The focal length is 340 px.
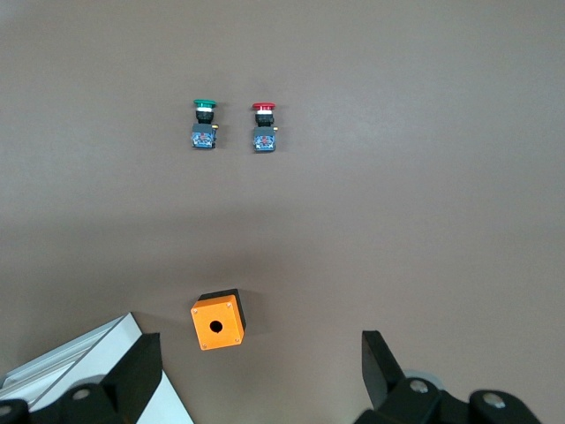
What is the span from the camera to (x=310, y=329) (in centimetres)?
64.7

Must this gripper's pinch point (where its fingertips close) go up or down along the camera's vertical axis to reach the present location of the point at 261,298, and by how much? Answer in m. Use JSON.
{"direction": "down", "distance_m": 0.099}

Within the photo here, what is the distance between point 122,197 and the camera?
0.617m

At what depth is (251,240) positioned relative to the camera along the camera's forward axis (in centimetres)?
62.2

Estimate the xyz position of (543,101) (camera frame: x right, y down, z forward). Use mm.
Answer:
(428, -186, 560)

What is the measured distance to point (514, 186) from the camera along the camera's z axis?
58.6cm

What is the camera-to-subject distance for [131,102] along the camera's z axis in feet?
1.925

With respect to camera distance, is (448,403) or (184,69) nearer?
(448,403)

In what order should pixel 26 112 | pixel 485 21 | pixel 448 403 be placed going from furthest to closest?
1. pixel 26 112
2. pixel 485 21
3. pixel 448 403

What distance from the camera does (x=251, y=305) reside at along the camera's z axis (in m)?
0.643

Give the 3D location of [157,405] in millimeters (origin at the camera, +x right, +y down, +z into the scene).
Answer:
(-237, 358, 630)

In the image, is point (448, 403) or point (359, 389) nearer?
point (448, 403)

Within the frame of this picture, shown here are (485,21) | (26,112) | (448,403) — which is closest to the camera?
(448,403)

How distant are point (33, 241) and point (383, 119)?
26.67 inches

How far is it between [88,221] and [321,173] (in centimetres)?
43.6

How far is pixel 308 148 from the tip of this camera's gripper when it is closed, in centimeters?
46.2

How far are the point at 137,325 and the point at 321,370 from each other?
0.368 metres

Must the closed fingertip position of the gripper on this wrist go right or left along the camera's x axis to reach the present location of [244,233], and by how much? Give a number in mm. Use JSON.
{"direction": "left", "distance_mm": 63}

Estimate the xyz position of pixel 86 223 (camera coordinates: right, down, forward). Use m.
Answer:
(-0.367, 0.018, 0.627)

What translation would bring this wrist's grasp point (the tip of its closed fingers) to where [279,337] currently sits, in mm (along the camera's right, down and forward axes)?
(1, 178, 489)

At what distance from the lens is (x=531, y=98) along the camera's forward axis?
1.836ft

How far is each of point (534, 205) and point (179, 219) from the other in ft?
2.058

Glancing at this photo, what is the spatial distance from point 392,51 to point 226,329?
0.542 metres

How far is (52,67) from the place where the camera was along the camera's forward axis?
1.908 ft

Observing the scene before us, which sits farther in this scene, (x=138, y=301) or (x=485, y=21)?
(x=138, y=301)

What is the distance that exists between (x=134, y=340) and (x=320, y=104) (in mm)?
539

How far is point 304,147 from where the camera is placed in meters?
0.590
